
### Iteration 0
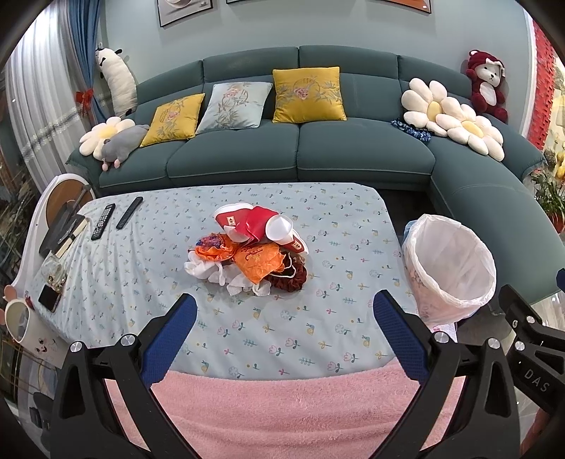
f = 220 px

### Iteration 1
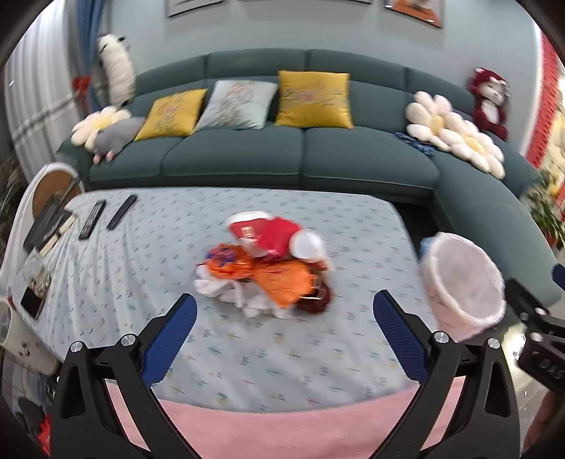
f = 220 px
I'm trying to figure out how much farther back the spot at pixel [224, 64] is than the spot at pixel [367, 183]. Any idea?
9.6 inches
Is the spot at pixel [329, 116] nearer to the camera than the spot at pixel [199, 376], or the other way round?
The spot at pixel [199, 376]
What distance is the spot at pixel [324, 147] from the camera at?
37.7 inches
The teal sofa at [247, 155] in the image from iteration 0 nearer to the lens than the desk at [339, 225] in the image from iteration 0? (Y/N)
N
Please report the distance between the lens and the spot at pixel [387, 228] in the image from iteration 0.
19.0 inches
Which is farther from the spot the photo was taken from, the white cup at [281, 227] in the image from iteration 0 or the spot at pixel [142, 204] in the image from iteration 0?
The spot at pixel [142, 204] in the image from iteration 0
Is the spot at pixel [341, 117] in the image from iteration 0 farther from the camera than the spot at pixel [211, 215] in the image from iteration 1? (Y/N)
Y
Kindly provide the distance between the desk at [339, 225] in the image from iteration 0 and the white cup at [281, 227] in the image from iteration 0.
7.1 inches
